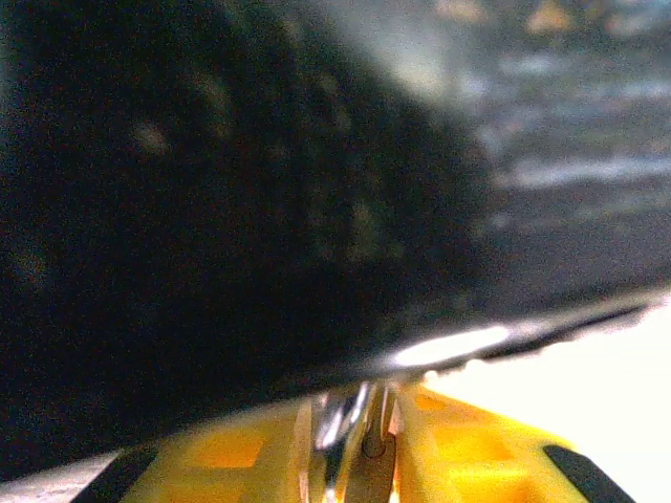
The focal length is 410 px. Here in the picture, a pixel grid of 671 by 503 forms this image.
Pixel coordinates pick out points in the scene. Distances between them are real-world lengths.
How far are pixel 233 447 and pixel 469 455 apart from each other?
4.0 centimetres

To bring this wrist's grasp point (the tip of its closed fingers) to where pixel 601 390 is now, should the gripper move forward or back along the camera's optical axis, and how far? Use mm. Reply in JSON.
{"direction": "forward", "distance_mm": 38}

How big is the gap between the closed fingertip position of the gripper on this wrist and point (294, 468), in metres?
0.04

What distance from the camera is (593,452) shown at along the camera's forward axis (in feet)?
0.42

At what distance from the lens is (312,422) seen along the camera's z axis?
75mm

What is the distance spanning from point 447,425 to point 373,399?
0.01 m

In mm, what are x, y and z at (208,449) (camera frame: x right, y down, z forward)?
(-21, 31, 65)

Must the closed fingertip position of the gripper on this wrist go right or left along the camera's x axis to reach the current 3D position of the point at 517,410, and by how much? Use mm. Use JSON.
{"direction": "right", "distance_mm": 50}

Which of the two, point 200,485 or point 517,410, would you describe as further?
point 517,410

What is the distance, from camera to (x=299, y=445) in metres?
0.07

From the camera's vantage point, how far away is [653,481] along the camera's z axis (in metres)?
0.13

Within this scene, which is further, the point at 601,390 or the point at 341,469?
the point at 601,390

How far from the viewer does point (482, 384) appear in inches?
4.64

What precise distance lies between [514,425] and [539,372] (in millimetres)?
63

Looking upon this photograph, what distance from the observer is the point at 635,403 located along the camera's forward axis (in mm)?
135

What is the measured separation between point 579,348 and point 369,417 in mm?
87

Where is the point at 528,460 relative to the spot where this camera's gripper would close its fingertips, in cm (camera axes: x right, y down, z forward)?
(2.6, -0.5, -3.4)

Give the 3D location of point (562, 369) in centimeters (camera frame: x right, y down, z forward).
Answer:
(6.9, 3.6, 12.6)

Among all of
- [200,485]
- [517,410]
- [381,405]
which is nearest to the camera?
[200,485]

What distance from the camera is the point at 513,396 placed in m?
0.12

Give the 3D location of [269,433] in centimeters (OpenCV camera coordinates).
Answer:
(-1.2, 3.1, 6.9)

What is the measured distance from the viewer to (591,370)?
0.427 ft

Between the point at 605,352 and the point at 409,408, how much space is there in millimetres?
93

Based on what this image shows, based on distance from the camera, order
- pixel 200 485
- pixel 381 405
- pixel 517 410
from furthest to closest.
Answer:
pixel 517 410 > pixel 381 405 > pixel 200 485

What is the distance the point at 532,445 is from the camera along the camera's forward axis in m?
0.06

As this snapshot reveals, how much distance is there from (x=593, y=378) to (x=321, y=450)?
100 millimetres

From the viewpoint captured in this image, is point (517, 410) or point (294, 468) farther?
point (517, 410)
